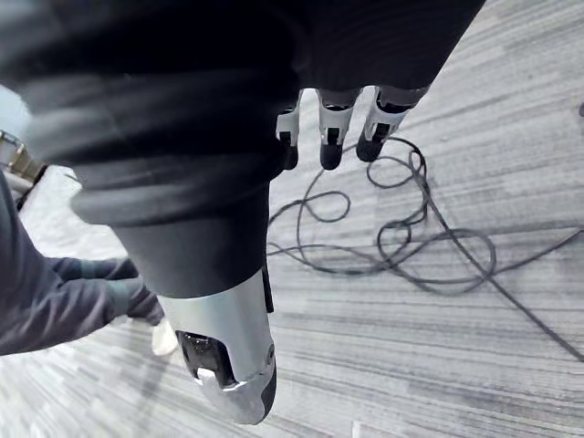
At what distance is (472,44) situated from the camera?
24.37 inches

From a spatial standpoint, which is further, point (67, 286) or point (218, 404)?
point (67, 286)

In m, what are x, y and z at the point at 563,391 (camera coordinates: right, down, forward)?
(0.345, 0.202, 0.329)

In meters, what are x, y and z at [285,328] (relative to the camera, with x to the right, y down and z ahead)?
(0.000, 0.220, 0.609)

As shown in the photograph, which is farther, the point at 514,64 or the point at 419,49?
the point at 514,64

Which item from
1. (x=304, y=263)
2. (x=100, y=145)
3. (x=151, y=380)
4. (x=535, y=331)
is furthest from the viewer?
(x=151, y=380)

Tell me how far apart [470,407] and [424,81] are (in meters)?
0.463

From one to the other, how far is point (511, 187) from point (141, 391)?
1.058 meters

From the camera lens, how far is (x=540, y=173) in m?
0.441

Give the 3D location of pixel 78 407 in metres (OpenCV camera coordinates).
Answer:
(-0.761, 0.660, 0.997)

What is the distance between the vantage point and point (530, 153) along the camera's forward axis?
0.463 m

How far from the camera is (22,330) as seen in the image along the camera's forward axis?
0.572 metres

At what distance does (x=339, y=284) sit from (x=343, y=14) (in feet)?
1.805

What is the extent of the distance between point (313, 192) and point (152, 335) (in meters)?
0.676

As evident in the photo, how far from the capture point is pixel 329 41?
64 mm

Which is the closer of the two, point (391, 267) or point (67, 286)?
point (391, 267)

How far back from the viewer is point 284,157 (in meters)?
0.064

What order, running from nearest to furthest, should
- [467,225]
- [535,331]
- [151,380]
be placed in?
[535,331] < [467,225] < [151,380]

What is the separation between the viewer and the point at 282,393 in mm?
548

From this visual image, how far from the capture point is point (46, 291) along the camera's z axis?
62.1 centimetres

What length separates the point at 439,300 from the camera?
0.454m

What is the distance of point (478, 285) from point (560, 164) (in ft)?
0.764
